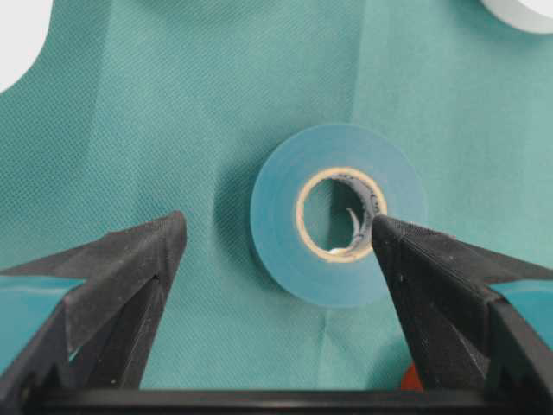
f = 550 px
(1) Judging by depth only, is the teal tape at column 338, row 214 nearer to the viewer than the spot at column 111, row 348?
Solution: Nope.
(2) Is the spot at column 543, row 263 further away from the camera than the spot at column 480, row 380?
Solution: Yep.
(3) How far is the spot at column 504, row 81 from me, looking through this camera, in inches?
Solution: 9.8
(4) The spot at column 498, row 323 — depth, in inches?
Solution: 3.6
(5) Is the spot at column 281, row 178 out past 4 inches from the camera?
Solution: Yep.
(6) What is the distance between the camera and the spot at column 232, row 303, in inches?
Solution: 8.6
